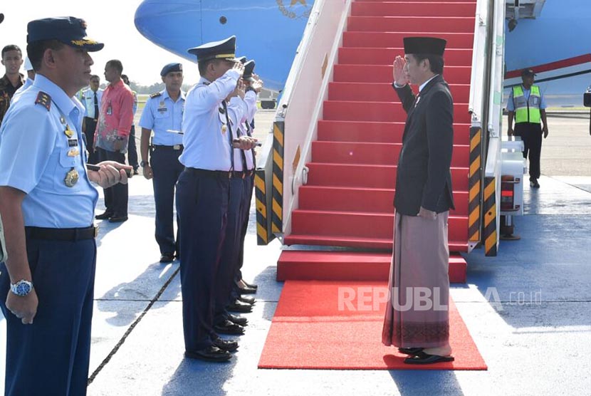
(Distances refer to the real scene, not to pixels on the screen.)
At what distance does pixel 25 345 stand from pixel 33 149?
694 mm

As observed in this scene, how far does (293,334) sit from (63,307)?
7.01ft

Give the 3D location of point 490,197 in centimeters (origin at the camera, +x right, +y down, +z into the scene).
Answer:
(145, 0, 566)

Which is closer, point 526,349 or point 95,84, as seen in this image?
point 526,349

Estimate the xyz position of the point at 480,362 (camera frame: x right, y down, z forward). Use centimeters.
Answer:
(99, 88, 406)

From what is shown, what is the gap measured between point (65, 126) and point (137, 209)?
6910 millimetres

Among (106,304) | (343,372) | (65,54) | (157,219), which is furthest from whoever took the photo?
(157,219)

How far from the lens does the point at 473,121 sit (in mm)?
5766

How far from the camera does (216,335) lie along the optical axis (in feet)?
13.9

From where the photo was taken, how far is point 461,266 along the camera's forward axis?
579 centimetres

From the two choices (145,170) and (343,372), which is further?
(145,170)

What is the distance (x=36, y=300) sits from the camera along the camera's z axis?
2.48 metres

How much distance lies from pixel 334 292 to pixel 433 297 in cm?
152

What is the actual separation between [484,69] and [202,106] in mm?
3568

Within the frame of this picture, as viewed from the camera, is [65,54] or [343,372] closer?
[65,54]

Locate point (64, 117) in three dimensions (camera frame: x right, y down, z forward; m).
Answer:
(-0.79, -0.28, 2.59)

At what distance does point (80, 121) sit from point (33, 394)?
3.17 ft

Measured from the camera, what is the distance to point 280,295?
5.45 m

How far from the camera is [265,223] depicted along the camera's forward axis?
237 inches

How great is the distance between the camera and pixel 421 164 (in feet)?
13.3

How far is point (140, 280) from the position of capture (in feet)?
19.4

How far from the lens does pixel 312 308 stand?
201 inches

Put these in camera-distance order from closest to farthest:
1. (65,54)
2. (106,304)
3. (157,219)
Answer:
(65,54) → (106,304) → (157,219)
